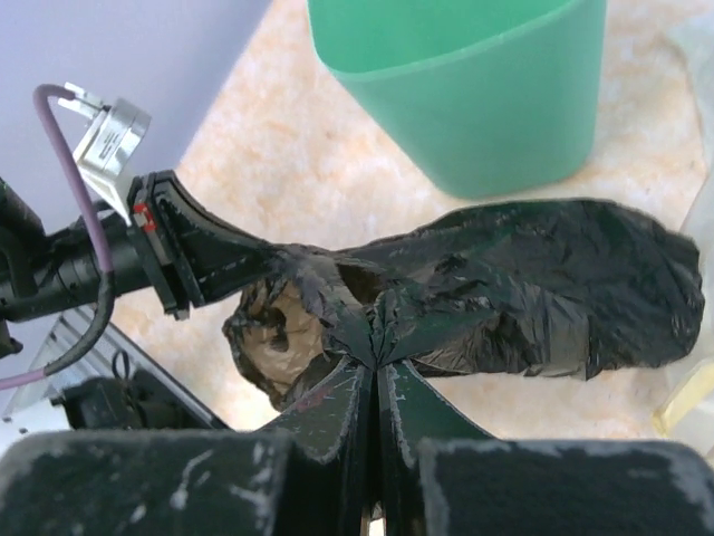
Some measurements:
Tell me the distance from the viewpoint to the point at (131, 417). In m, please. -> 0.550m.
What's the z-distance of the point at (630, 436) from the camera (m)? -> 0.417m.
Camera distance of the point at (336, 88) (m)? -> 0.676m.
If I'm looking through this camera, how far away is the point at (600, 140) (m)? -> 0.496m.
